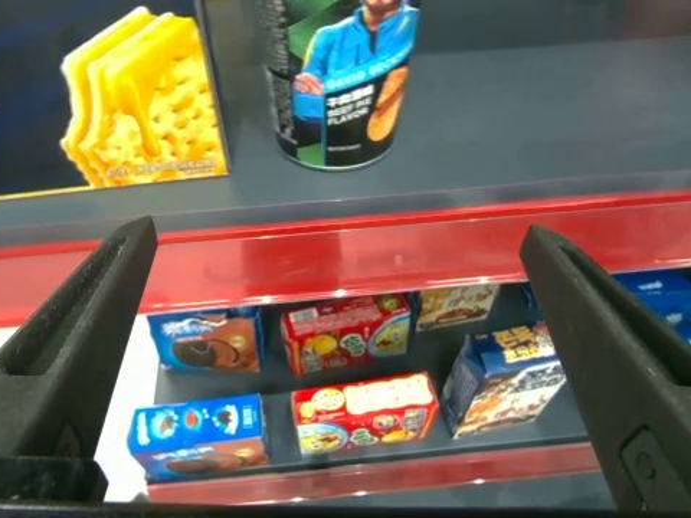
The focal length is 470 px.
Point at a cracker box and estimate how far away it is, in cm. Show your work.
Position in the image: (379, 410)
Opposite edges: (296, 424), (437, 403)
Apparent size = √((437 − 296)² + (424 − 403)²) = 143 px
True size ≈ 14.2 cm
Depth = focal length × true size ÷ apparent size = 470 × 14.2 ÷ 143 = 46.7 cm
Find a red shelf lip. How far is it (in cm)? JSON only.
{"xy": [392, 252], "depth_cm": 22.6}
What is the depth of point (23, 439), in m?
0.068
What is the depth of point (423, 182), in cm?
23.0
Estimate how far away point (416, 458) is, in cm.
50.8
